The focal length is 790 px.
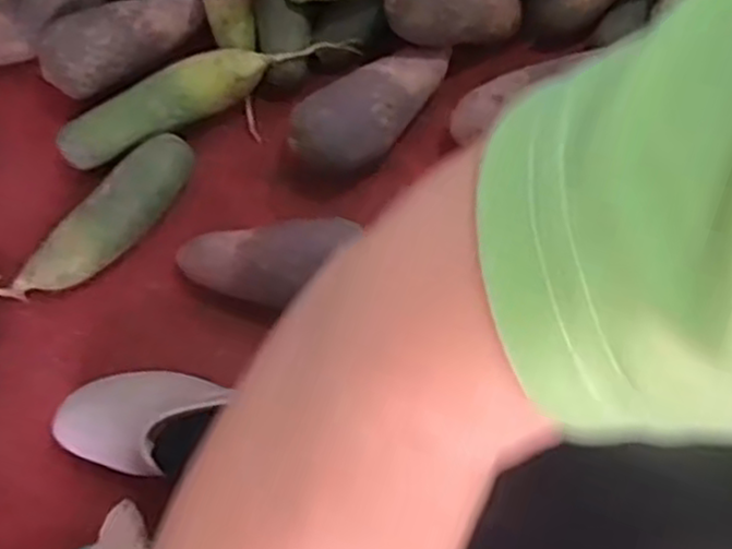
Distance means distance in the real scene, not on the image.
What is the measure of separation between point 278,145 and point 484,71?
0.222 meters

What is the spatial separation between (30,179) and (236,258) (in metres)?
0.254

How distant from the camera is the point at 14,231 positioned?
796mm

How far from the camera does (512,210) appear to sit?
14.2 centimetres

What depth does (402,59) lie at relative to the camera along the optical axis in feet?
2.505

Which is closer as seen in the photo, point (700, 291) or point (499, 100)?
point (700, 291)

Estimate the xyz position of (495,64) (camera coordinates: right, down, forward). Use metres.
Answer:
(0.133, -0.212, 0.808)

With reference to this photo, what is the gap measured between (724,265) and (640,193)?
0.059ft

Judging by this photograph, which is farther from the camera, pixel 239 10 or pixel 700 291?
pixel 239 10

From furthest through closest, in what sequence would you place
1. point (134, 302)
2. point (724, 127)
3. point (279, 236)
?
1. point (134, 302)
2. point (279, 236)
3. point (724, 127)

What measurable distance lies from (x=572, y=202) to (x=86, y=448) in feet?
2.067

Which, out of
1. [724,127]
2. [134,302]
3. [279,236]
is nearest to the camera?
[724,127]

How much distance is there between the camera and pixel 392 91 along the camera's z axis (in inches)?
29.13

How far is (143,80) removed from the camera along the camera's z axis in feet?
2.597

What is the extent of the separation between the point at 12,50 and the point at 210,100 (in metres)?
0.215

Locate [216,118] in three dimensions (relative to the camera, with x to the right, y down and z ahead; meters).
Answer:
(-0.145, -0.152, 0.794)

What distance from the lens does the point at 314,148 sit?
29.09 inches

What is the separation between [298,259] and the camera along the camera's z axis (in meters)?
0.695

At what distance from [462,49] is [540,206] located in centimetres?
70.5

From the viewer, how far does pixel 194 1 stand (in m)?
0.820

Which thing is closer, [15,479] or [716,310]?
[716,310]

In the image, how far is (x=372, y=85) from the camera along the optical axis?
29.18 inches

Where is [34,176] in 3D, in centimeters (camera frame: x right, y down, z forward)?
(-32.7, -9.6, 81.0)
